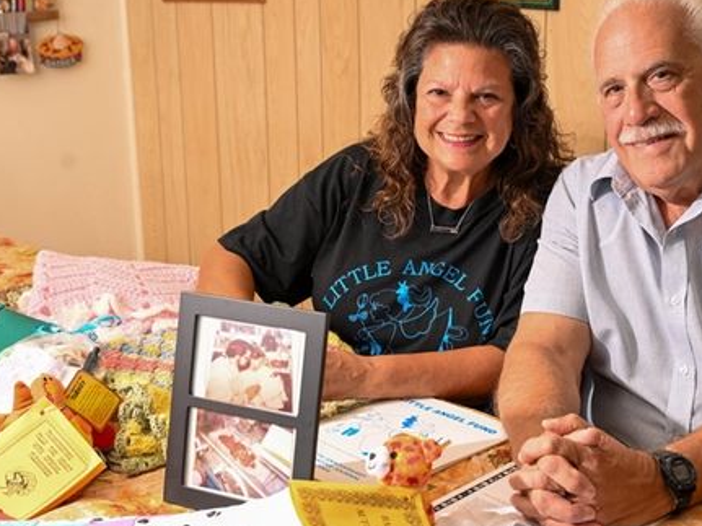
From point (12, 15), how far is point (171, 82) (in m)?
0.48

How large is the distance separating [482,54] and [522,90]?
0.10m

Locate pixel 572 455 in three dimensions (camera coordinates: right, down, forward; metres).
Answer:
(0.23, 0.20, 1.12)

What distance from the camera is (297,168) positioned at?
297cm

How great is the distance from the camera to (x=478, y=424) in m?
1.37

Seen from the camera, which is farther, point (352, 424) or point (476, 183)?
point (476, 183)

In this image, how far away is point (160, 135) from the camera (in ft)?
11.2

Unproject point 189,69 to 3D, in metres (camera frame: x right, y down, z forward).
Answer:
(-0.47, -0.57, 3.23)

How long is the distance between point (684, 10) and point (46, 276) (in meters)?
1.26

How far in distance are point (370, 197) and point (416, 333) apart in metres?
0.25

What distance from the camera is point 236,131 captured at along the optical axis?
312 centimetres

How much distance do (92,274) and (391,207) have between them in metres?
0.64

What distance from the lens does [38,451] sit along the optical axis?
4.06ft

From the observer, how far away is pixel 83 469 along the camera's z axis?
3.99ft

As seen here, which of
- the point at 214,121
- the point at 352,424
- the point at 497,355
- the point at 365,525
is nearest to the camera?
the point at 365,525

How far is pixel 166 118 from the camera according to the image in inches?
133

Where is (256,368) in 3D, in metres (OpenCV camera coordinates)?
(-0.10, 0.11, 1.11)

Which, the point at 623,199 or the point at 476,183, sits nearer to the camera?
the point at 623,199

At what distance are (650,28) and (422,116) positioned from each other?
18.2 inches

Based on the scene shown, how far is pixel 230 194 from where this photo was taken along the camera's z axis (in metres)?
3.21

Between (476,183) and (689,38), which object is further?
(476,183)

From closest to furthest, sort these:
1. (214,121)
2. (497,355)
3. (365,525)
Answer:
(365,525), (497,355), (214,121)

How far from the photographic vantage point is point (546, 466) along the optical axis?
1098 mm
